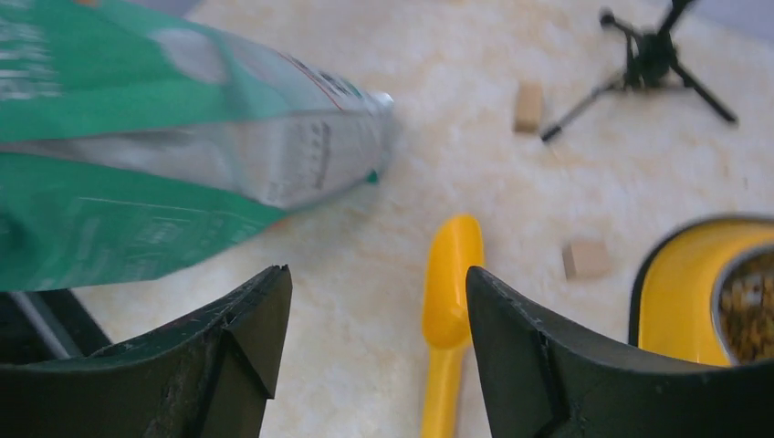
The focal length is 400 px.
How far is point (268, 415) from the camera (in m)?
0.366
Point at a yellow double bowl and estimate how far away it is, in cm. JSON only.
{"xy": [695, 259], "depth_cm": 33.3}
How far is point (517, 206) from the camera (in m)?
0.405
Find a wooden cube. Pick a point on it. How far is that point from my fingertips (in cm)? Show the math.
Where the fingertips would meet: at (376, 276), depth ≈ 14.9 cm
Wooden cube: at (584, 253), depth ≈ 35.0 cm
Forward = object depth − fingertip depth = 35.0 − 14.9 = 20.1 cm
Right of the fingertips ≈ 18.0 cm
Down from the fingertips ≈ 0.8 cm
Straight-line distance = √(forward² + right² + down²) = √(20.1² + 18.0² + 0.8²) = 27.0 cm
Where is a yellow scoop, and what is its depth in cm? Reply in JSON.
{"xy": [458, 244], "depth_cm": 32.8}
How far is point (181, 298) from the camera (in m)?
0.422
